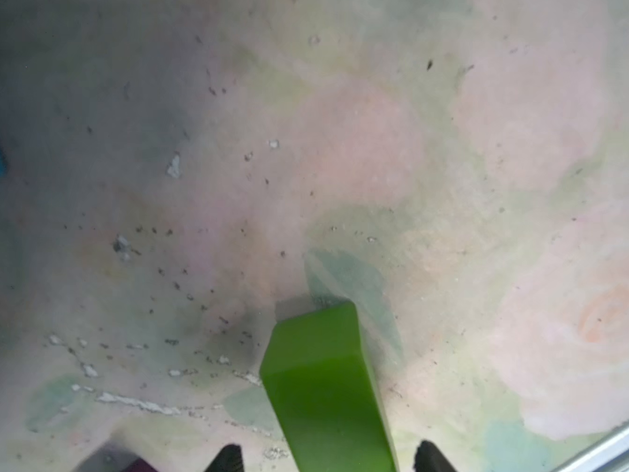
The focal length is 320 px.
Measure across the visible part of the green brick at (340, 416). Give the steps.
Physical size ~ 2.8 cm
Endpoints: (283, 432), (380, 406)
Apparent size = sqrt((380 - 283)**2 + (432 - 406)**2) = 100 px
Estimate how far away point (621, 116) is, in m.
0.090
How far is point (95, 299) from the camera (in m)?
0.108
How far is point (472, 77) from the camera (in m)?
0.086
